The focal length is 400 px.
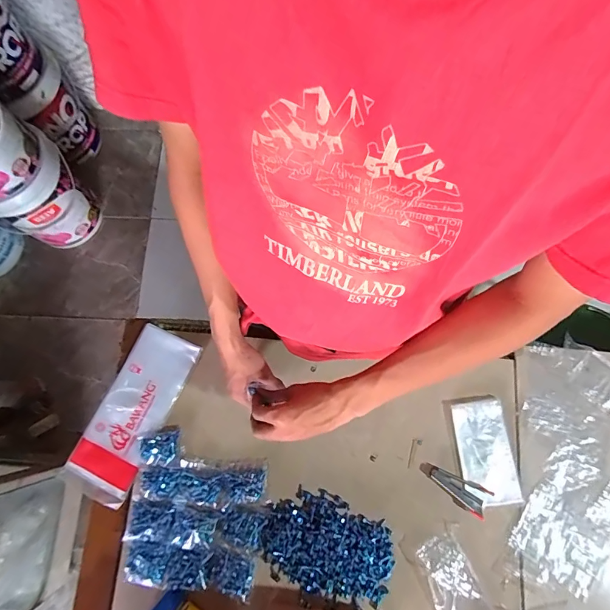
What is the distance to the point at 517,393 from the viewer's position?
647 mm

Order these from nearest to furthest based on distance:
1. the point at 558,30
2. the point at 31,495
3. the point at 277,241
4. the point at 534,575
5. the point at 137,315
1. the point at 558,30
2. the point at 277,241
3. the point at 534,575
4. the point at 31,495
5. the point at 137,315

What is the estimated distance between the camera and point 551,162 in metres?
0.193

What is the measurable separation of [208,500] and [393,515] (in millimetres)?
284

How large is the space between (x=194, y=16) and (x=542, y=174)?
0.197 m

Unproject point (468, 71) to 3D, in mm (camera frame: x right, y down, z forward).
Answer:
(72, -102, 174)

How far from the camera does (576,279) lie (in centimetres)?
29.1

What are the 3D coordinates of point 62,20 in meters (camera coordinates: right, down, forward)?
(-0.849, -0.995, 1.388)

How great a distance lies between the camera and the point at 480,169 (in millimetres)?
207

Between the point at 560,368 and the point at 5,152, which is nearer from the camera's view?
the point at 560,368

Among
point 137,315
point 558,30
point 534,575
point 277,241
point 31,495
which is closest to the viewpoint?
point 558,30

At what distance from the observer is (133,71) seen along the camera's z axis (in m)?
0.298

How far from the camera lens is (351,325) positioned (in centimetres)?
41.4

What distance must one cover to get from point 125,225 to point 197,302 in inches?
16.09

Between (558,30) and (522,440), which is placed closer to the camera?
(558,30)

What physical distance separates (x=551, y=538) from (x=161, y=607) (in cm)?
56.8

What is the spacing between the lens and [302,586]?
1.908 feet

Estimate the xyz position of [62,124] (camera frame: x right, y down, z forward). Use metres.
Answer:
(-0.865, -0.644, 1.420)

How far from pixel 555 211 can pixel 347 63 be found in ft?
0.470

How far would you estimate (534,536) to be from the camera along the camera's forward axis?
594 millimetres

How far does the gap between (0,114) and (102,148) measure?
61.7 centimetres

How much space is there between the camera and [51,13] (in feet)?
4.443

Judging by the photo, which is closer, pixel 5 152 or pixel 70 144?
pixel 5 152
